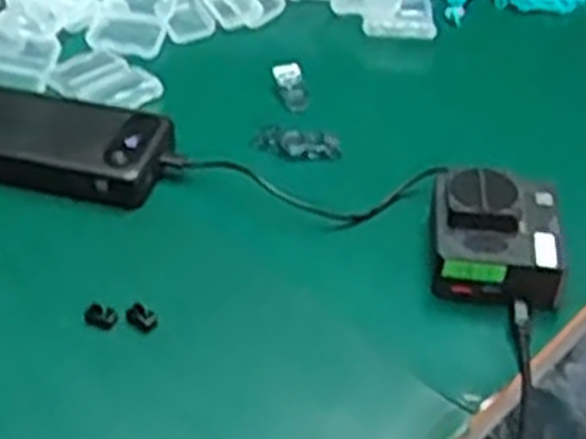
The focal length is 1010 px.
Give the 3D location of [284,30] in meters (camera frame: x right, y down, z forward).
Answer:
(-0.007, -0.151, 0.802)

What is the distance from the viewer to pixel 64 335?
0.543 m

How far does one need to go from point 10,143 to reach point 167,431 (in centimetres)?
23.1

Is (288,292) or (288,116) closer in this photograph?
(288,292)

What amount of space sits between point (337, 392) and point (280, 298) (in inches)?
2.63

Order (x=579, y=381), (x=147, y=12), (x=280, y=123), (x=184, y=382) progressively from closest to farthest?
(x=184, y=382) < (x=280, y=123) < (x=147, y=12) < (x=579, y=381)

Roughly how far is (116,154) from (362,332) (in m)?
0.192

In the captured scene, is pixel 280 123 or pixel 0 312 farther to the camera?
pixel 280 123

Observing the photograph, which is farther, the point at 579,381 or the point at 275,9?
the point at 579,381

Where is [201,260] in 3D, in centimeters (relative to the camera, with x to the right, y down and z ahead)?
(-5.3, 2.3, 58.2)

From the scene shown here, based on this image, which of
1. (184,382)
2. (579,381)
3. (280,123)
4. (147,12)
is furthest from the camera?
(579,381)

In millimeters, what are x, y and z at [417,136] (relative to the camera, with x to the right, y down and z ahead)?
(103, -70, 838)

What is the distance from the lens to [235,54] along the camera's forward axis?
76.4 centimetres

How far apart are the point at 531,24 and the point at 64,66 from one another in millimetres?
385

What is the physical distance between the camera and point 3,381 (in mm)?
520

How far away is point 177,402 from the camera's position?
0.520m

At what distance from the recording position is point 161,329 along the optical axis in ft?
1.790

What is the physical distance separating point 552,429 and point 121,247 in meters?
0.842

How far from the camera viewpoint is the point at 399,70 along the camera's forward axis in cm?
79.6

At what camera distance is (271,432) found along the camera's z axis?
511 millimetres

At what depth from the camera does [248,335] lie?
550 millimetres

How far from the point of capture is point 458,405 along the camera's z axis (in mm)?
514

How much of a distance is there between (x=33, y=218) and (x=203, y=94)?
0.173 m
